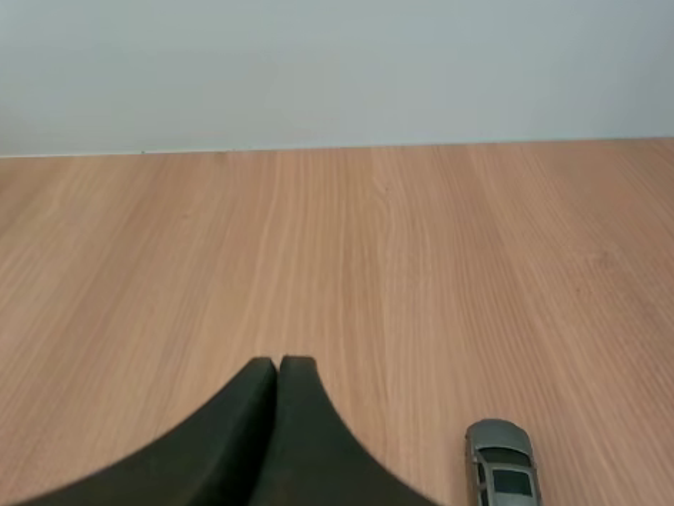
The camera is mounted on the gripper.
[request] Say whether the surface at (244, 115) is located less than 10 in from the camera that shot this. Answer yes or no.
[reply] no
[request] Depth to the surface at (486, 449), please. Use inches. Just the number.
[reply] 8.9
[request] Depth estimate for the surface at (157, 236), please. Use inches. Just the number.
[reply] 15.1
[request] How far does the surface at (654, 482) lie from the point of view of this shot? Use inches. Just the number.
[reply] 9.0
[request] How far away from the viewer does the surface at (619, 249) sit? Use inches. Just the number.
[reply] 13.8
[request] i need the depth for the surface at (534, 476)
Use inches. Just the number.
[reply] 8.4
